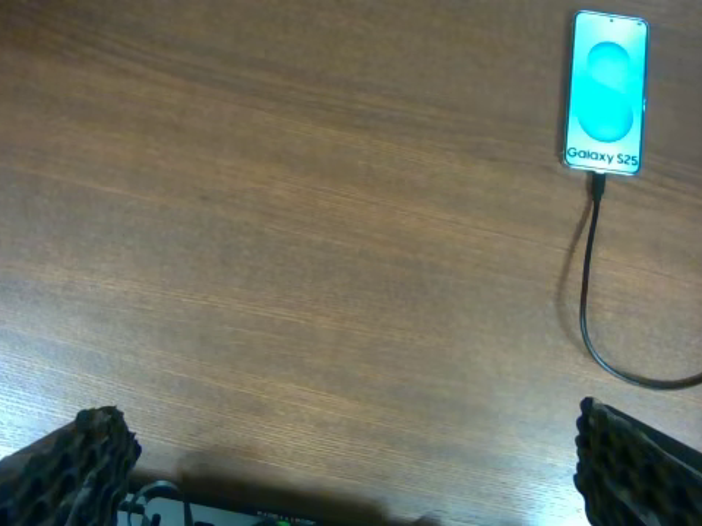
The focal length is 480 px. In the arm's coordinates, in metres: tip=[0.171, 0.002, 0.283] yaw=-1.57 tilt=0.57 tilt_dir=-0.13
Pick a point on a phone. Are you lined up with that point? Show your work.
Phone: at (607, 103)
Spot straight below the gripper: (327, 343)
Gap right in the image ≈ 0.245 m
Gap up in the image ≈ 0.213 m
Image right, in the arm's axes = (cos(yaw), sin(yaw)) = (cos(-1.57), sin(-1.57)) = (0.001, -1.000)
Image up, in the arm's axes = (-sin(yaw), cos(yaw)) = (1.000, 0.001)
Move = gap right × image right + gap up × image up = 0.245 × (0.001, -1.000) + 0.213 × (1.000, 0.001) = (0.213, -0.245) m
Target = tip + move = (0.171, 0.002) + (0.213, -0.245) = (0.384, -0.243) m
Distance to move = √(0.213² + (-0.245)²) = 0.325 m
Lined up (within 0.02 m)? 0.325 ≥ 0.02, so no
